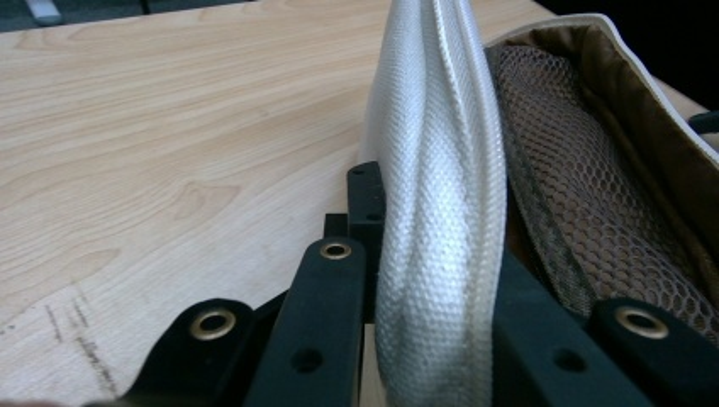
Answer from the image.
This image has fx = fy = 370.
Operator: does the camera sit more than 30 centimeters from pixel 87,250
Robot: no
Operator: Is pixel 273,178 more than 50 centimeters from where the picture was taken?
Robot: no
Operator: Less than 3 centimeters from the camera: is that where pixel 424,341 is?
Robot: no
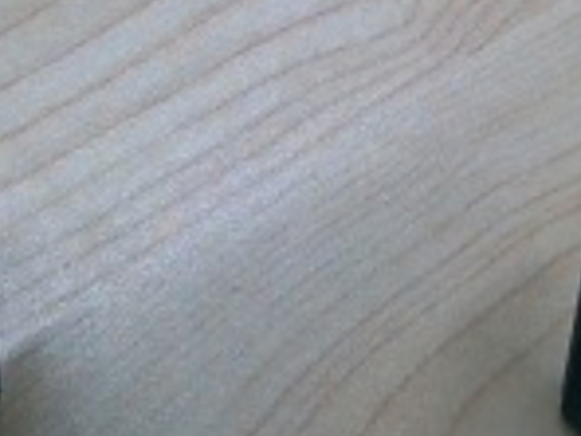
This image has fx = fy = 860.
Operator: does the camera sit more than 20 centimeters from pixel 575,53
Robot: no
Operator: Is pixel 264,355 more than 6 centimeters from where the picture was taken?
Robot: yes
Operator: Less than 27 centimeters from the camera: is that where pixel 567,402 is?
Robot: yes
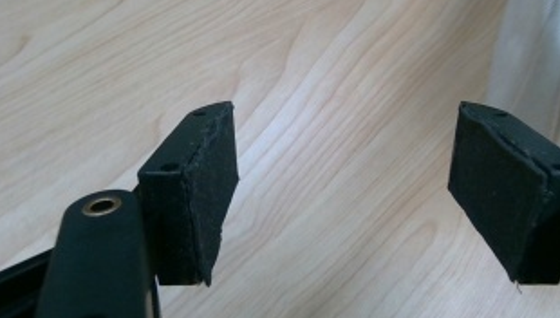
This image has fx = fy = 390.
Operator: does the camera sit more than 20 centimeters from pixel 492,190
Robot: no
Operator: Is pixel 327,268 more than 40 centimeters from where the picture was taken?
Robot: no
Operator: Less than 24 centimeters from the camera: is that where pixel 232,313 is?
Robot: yes
